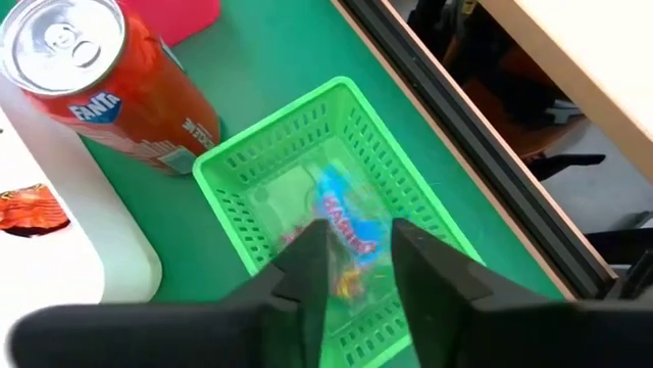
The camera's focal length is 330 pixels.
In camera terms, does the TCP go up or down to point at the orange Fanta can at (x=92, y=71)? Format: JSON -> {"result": "up"}
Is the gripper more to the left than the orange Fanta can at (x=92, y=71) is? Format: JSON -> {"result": false}
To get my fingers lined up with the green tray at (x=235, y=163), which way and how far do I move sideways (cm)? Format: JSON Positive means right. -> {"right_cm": -6.9}
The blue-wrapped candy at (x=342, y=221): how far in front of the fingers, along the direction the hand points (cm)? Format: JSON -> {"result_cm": 11.6}
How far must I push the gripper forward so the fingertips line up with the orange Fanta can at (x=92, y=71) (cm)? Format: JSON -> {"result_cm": 5.1}
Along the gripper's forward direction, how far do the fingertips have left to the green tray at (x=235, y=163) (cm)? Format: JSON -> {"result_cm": 11.0}
